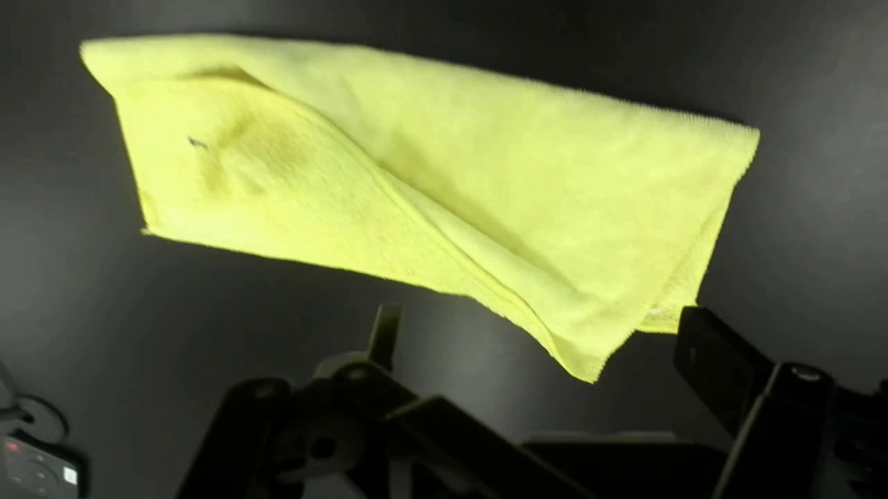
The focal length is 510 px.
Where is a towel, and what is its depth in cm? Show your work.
Pixel: (500, 180)
Opposite edges: (124, 141), (709, 262)
Size in pixels = √((709 - 124)² + (262 - 141)²) = 597 px
Physical size ≈ 36.3 cm
Distance = focal length × physical size / size in pixels = 510 × 36.3 / 597 = 31.0 cm
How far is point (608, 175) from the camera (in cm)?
27.1
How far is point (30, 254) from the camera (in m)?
0.403
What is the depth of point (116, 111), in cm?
32.6
